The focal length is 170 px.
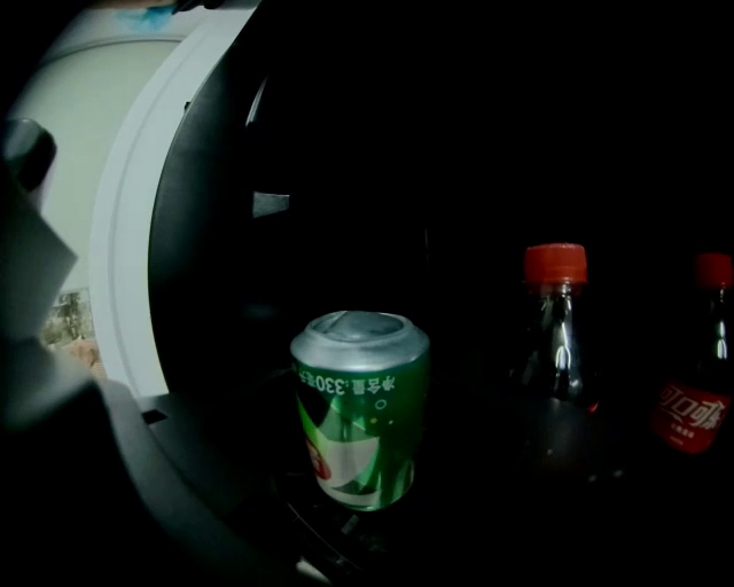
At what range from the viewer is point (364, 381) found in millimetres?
52

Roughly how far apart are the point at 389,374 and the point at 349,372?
0.014 meters

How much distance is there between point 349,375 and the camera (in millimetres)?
53

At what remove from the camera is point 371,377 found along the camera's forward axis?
0.053 m

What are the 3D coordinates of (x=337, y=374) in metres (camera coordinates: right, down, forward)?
(-0.009, 0.029, 0.054)

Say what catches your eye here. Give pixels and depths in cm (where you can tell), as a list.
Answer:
- green drink can (360, 408): 5.3 cm
- dark fridge (481, 137)

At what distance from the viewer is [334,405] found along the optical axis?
0.054 meters

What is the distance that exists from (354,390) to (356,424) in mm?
17

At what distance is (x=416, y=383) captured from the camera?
0.060m

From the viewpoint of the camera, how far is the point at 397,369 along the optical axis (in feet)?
0.184

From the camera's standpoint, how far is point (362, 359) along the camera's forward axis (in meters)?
0.056

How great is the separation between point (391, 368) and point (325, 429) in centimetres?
3.8

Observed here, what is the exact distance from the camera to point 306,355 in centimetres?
6.1

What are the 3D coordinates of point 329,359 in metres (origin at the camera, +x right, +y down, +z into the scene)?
(-0.013, 0.025, 0.057)
